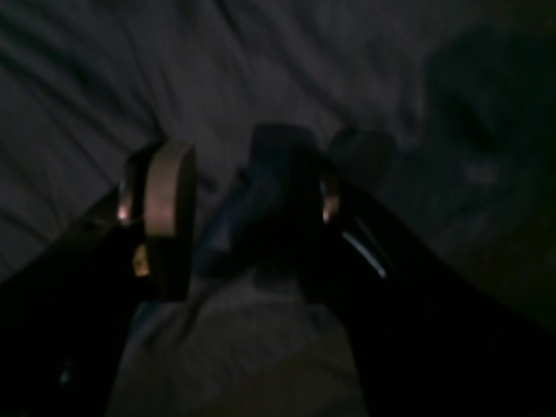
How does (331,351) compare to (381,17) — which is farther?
(331,351)

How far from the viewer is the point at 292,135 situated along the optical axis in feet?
0.527

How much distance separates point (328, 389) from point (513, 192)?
0.436ft

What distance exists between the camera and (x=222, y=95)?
0.530ft

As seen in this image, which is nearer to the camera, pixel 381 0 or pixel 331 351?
pixel 381 0

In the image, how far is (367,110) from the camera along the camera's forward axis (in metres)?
0.150

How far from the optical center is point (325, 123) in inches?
6.14

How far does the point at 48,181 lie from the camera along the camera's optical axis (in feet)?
0.663

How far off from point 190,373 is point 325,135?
16.7 centimetres

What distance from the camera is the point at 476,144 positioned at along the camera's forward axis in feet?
0.480

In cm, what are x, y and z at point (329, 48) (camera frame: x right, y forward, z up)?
(2.0, 14.5, 6.3)

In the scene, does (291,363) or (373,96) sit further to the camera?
(291,363)

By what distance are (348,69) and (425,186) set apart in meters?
0.056

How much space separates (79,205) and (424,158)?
181 millimetres

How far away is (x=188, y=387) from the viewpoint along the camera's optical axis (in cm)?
23.1

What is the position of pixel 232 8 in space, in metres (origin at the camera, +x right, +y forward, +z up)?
(-0.019, 0.148, 0.083)

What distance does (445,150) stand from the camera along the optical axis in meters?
0.149

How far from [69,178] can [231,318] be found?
0.400ft

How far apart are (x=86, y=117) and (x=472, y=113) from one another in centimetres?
17.7

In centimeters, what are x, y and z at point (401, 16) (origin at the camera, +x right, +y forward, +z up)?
(4.4, 13.6, 7.0)

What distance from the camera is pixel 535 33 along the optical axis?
130 mm
